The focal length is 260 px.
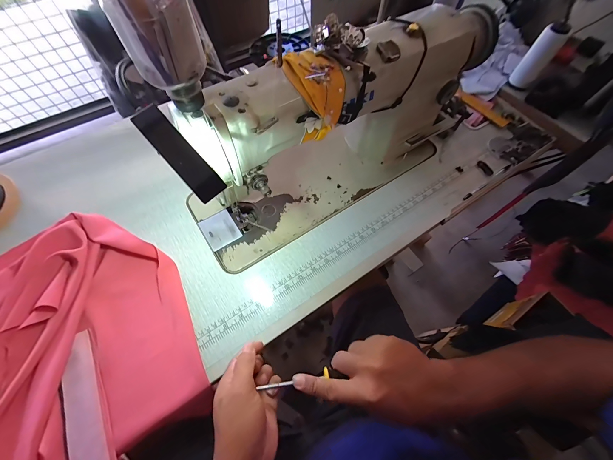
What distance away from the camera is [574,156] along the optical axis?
0.543 meters

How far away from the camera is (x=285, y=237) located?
44.8cm

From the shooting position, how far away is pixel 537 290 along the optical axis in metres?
0.703

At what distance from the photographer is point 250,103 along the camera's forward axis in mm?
280

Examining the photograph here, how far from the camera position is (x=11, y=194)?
0.474m

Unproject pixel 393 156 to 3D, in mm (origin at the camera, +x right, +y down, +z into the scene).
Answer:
(171, -144, 519)

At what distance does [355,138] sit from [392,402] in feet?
1.383

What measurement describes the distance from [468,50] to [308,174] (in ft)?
1.004

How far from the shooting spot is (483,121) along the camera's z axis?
576 millimetres

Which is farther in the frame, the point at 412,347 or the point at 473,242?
the point at 473,242

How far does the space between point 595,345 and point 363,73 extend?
39.9 cm

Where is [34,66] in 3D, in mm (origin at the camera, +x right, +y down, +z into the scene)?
(-1236, -745, 1204)

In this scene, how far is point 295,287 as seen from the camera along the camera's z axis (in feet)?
1.352

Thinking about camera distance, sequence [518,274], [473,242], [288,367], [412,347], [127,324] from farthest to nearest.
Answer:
[473,242]
[288,367]
[518,274]
[127,324]
[412,347]

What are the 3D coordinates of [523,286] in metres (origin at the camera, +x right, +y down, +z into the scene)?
(0.595, 0.155, 0.727)

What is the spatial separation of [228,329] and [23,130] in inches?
72.66

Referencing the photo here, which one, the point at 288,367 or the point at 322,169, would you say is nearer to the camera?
the point at 322,169

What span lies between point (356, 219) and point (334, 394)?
276mm

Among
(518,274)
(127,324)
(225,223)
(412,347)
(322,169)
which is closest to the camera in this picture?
(412,347)

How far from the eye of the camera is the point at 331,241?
44.8 centimetres

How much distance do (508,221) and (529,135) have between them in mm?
606

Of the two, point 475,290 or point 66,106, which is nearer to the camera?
point 475,290

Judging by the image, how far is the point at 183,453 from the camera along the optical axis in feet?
1.328
